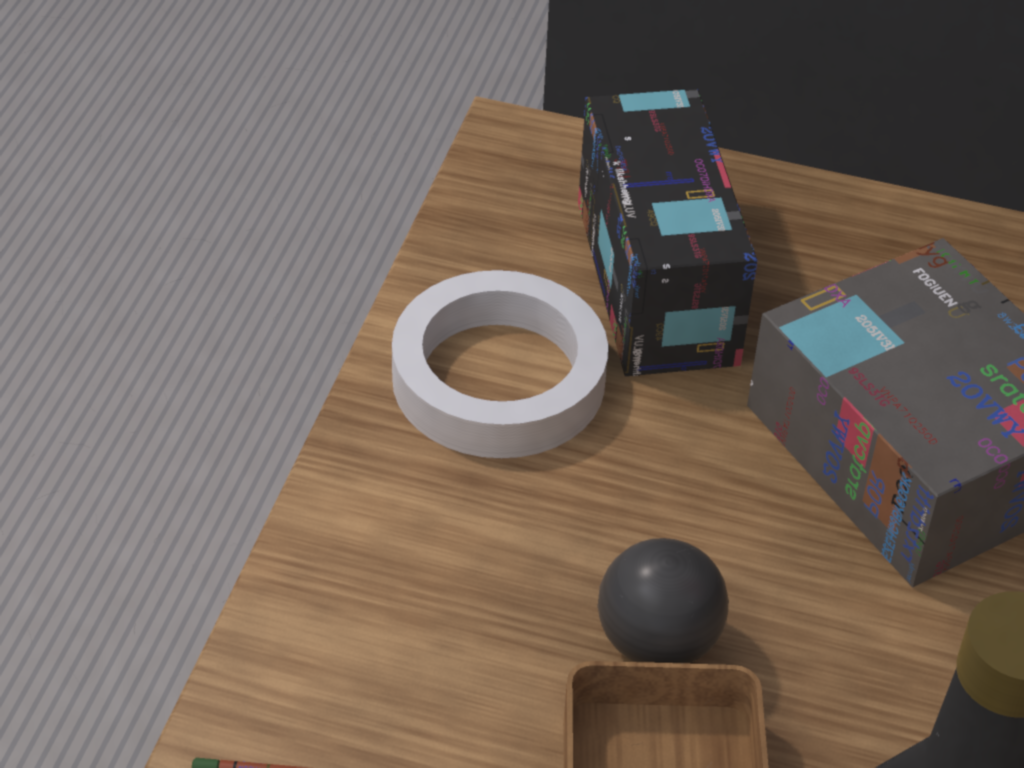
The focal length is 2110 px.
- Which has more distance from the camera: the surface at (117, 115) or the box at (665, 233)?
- the surface at (117, 115)
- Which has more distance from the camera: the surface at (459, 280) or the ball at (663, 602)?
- the surface at (459, 280)
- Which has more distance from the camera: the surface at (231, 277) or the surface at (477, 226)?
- the surface at (231, 277)
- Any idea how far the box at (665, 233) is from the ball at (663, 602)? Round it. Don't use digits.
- twenty-one centimetres
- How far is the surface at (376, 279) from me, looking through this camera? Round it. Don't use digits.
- two hundred twenty-one centimetres
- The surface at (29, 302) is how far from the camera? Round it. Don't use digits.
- two hundred seventeen centimetres
